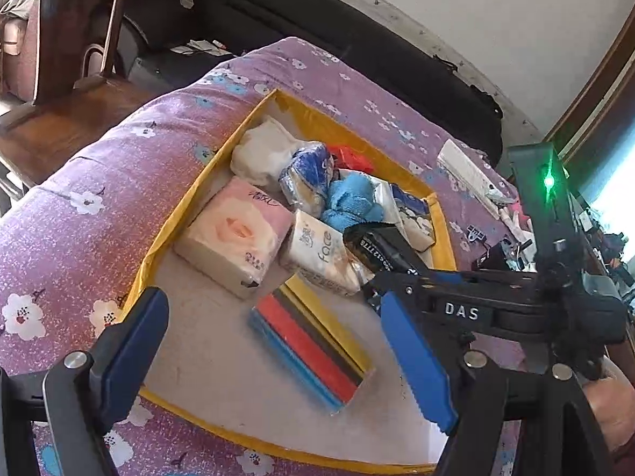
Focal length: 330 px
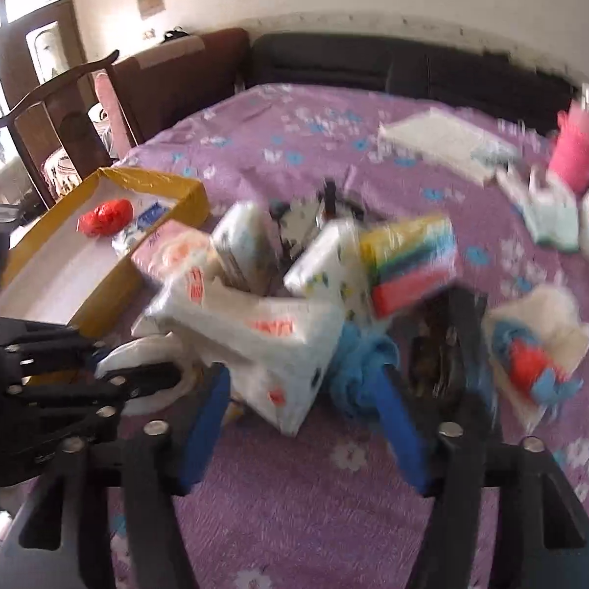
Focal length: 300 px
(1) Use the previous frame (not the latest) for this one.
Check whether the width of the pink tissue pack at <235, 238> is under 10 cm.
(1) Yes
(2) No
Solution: 1
